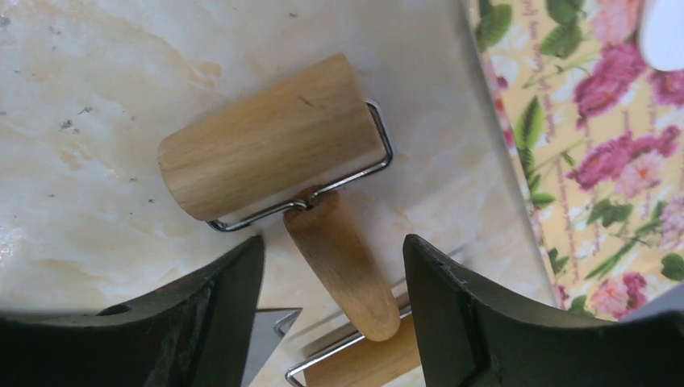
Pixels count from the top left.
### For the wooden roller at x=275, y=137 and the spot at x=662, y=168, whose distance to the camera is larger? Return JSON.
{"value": "spot at x=662, y=168"}

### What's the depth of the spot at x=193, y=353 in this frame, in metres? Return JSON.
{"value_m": 0.077}

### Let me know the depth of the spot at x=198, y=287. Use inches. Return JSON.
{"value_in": 3.5}

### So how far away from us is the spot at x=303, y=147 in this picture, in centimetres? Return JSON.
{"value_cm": 9.8}

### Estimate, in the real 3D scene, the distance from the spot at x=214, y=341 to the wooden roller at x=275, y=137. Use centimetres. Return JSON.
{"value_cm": 5.6}

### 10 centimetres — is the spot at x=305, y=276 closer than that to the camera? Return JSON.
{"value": false}

